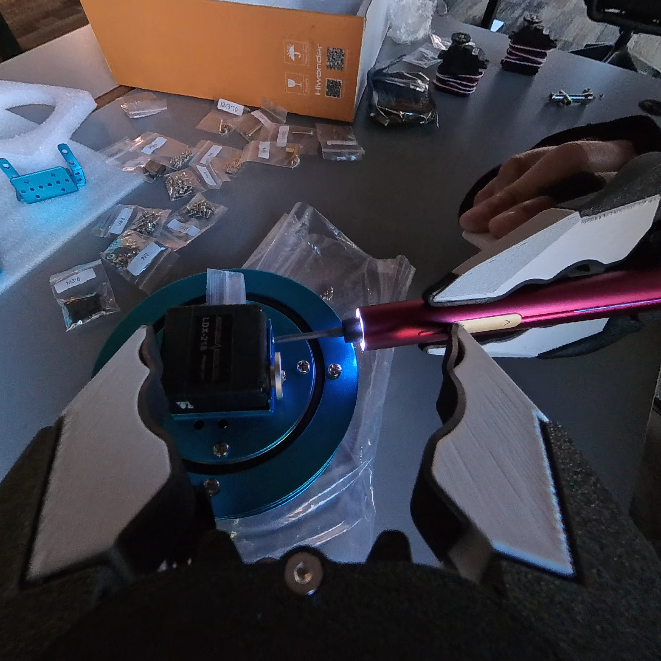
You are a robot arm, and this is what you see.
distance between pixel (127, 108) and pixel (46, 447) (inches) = 17
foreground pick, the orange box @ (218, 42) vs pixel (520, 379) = pixel (520, 379)
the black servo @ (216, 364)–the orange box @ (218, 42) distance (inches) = 15
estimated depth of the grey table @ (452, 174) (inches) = 14
